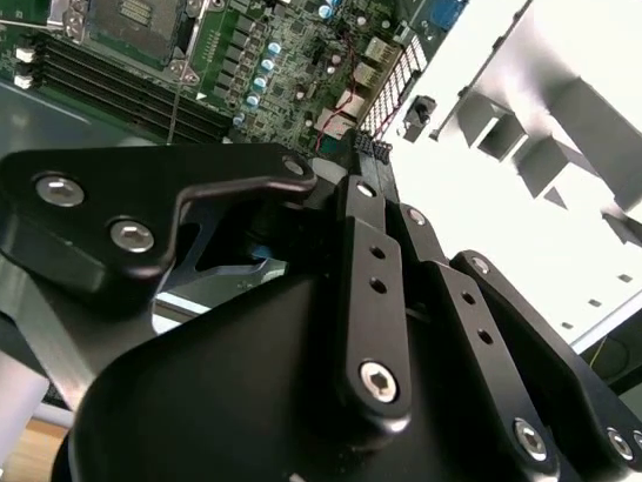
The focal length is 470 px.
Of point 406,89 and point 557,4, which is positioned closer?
point 406,89

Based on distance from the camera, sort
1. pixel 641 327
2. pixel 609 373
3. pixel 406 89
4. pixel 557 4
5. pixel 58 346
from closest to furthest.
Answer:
pixel 58 346 < pixel 406 89 < pixel 557 4 < pixel 641 327 < pixel 609 373

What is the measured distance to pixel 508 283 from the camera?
0.411ft

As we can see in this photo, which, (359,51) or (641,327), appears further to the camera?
(641,327)

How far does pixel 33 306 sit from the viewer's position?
74 mm

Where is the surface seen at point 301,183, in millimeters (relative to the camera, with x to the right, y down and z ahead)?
(-5, -14, 114)

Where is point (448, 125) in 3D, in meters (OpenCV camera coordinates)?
(0.099, -0.090, 0.363)

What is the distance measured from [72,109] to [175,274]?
1.055 feet

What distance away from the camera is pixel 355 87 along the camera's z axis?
1.029ft

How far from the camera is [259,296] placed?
0.278ft

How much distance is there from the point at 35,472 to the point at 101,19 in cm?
111.1

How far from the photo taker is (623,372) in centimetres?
178.4

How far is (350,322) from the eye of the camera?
0.250ft

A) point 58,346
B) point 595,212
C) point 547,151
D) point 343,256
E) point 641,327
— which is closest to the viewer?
point 58,346

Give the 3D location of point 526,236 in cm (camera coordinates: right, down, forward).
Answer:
(18.9, -0.4, 42.7)

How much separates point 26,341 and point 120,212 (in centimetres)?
3.1

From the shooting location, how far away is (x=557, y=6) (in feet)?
1.00

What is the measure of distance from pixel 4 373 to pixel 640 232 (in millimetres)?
565

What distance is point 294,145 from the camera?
1.197 ft

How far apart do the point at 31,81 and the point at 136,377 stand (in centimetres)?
35.0

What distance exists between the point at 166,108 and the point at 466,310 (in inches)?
12.33

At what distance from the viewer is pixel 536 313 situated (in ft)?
0.39

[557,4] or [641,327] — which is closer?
[557,4]
